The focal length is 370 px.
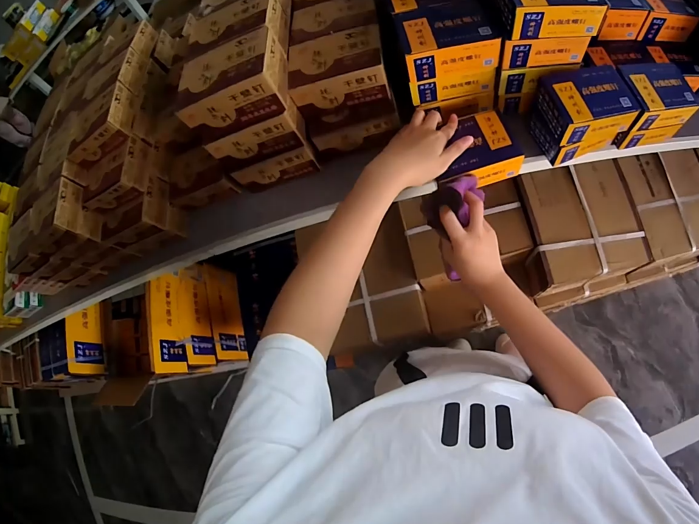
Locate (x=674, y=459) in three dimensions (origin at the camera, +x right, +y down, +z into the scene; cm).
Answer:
(150.3, 97.8, 109.2)

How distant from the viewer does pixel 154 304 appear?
42.67 inches

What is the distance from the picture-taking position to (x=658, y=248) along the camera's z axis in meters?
0.65

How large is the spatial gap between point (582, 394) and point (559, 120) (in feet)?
1.17

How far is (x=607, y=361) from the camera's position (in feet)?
4.30

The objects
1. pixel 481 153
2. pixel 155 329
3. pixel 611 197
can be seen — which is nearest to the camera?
pixel 481 153

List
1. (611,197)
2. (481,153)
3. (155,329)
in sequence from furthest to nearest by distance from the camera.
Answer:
(155,329) → (611,197) → (481,153)

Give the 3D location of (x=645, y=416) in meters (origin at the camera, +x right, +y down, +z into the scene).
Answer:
(1.304, 0.714, 1.189)

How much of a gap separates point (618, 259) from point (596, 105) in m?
0.45

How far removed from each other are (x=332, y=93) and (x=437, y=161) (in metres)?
0.18

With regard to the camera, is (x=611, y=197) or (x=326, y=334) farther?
(x=611, y=197)

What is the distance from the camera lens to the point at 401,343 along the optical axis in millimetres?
1357

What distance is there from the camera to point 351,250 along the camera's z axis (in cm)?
41.4

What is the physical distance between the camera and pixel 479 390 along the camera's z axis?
0.33m

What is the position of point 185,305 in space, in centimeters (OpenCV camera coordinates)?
(-59.9, 14.4, 124.8)

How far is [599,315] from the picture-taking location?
1316 mm

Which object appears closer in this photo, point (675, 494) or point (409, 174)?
point (675, 494)

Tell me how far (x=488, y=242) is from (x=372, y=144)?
0.28m

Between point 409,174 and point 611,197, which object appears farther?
point 611,197

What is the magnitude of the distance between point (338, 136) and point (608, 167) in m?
0.67

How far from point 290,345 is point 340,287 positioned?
8.7cm

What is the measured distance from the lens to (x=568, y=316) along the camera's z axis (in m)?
1.36

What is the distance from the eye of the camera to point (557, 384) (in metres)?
0.38
